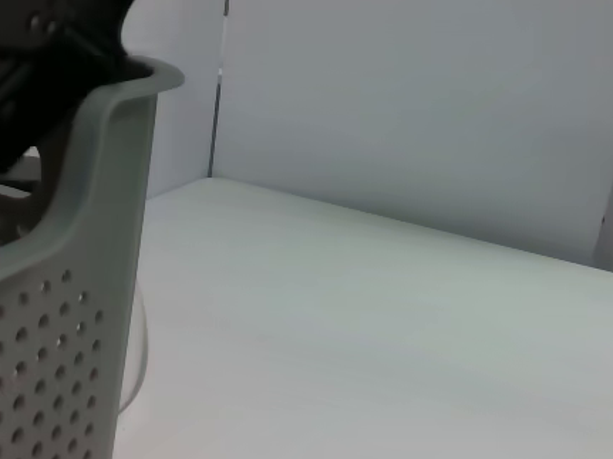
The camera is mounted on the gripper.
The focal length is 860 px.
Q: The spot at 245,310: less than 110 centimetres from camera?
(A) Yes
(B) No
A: A
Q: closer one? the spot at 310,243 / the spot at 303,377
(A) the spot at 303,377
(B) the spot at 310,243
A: A
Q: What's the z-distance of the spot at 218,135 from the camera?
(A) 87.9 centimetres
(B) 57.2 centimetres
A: A
